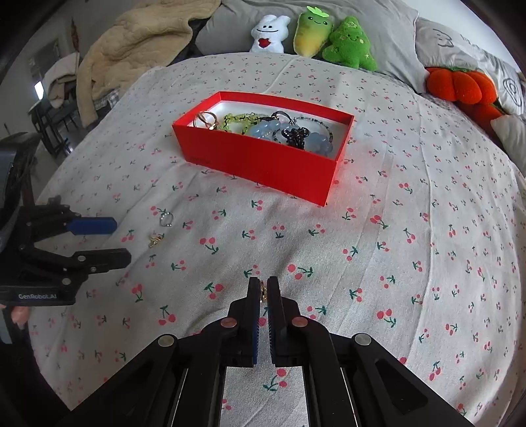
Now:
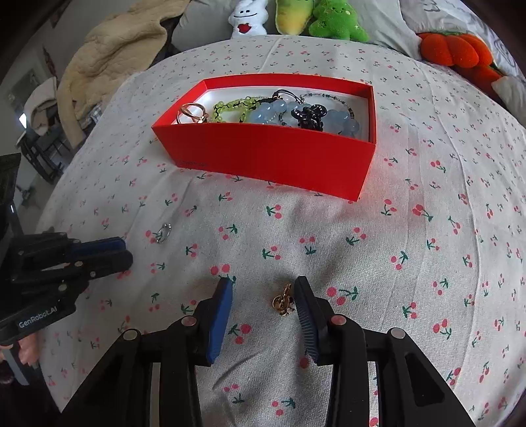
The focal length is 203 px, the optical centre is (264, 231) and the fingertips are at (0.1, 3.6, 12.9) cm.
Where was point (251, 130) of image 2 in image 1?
[249, 142]
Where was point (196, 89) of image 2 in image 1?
[212, 98]
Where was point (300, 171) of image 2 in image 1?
[282, 178]
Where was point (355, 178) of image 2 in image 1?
[321, 188]
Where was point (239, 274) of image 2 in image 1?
[221, 246]
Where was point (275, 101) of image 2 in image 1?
[273, 120]
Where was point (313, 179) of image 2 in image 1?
[290, 185]
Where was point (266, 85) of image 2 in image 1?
[269, 105]
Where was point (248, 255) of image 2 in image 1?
[231, 233]
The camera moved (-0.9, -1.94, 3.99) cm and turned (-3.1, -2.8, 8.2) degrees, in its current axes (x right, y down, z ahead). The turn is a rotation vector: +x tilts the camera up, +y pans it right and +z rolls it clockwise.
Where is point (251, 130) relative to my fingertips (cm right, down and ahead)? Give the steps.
In image 1: (249, 142)
Lens distortion: small
Without the rotation = (249, 142) rotated by (3.1, 2.8, -8.2) degrees = (245, 131)
Parallax in x = 245 − 251 = -6 px, too small to triangulate
Depth ≈ 11.7 cm
Right of the camera ≈ -0.8 cm
Down from the camera ≈ -6.4 cm
Offset = (right, down, depth) − fingertips = (-0.8, -6.4, 11.7) − (0.1, 3.6, 12.9) = (-0.9, -10.0, -1.2) cm
Would closing now pinch that exact spot? no
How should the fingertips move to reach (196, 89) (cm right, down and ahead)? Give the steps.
In image 1: (212, 98)
Lens distortion: too large to triangulate
Depth ≈ 17.1 cm
Right of the camera ≈ -7.3 cm
Down from the camera ≈ -15.4 cm
Offset = (right, down, depth) − fingertips = (-7.3, -15.4, 17.1) − (0.1, 3.6, 12.9) = (-7.4, -19.0, 4.2) cm
Would closing now pinch that exact spot? no
